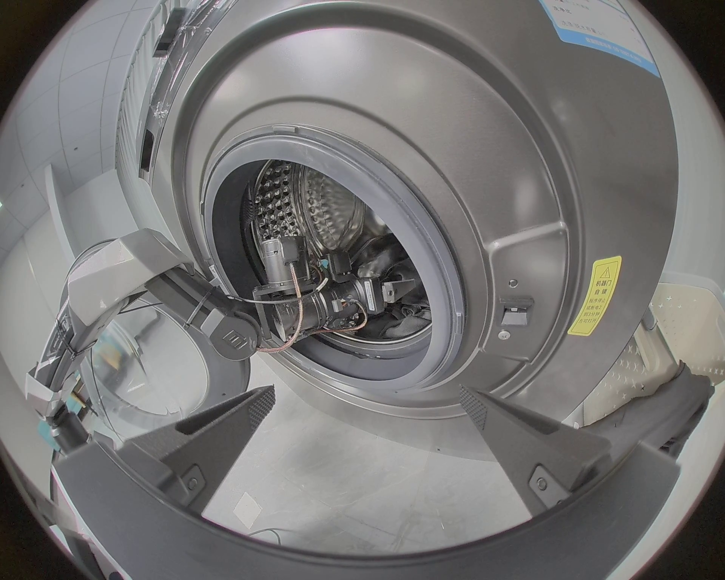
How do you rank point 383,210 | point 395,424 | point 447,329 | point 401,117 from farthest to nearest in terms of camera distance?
1. point 395,424
2. point 447,329
3. point 383,210
4. point 401,117

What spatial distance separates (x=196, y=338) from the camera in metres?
0.271

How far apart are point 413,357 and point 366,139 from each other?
0.776 feet

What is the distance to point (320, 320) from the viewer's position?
240 millimetres

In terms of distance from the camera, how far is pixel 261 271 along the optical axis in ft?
1.038

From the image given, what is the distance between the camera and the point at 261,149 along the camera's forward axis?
0.105m

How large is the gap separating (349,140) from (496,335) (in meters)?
0.154

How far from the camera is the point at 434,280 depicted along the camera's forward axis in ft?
0.368

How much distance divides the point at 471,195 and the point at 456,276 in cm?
4.5

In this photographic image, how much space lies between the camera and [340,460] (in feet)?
1.369

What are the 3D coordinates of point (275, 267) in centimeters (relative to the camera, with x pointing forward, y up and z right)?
(21.0, 2.5, -9.9)

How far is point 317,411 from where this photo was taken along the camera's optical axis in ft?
1.847

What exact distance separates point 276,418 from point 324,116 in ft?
2.545

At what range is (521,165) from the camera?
60mm

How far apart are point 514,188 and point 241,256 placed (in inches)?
12.87

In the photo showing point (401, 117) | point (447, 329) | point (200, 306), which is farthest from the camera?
point (200, 306)

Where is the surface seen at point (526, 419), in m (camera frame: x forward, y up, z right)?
(0.052, -0.049, 0.061)

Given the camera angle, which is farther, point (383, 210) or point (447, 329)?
point (447, 329)

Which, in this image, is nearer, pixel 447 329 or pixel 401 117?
pixel 401 117

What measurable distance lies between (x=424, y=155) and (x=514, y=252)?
0.220 feet

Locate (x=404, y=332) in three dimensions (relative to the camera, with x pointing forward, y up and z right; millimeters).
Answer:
(304, -67, 65)

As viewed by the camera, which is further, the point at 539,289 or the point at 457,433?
the point at 457,433

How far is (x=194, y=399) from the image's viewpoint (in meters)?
0.299
